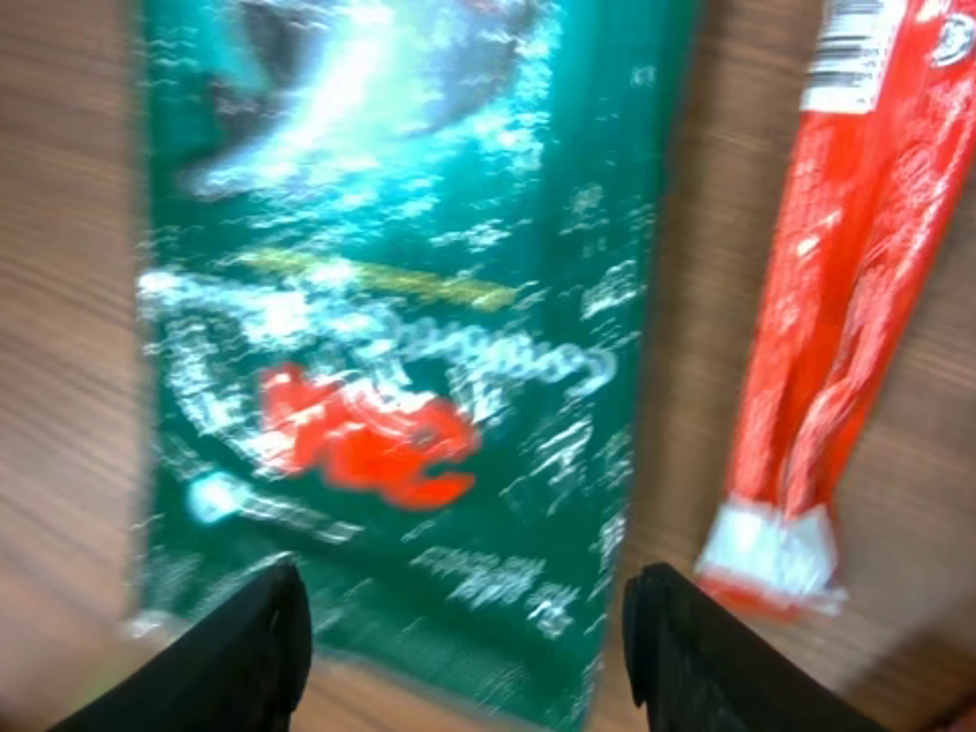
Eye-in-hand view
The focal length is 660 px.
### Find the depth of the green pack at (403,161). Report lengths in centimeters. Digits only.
14.0

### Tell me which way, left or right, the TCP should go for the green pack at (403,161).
left

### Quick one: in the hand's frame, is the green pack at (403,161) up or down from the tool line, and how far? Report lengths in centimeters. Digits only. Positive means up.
+5.0

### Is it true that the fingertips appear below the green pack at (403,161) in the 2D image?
yes

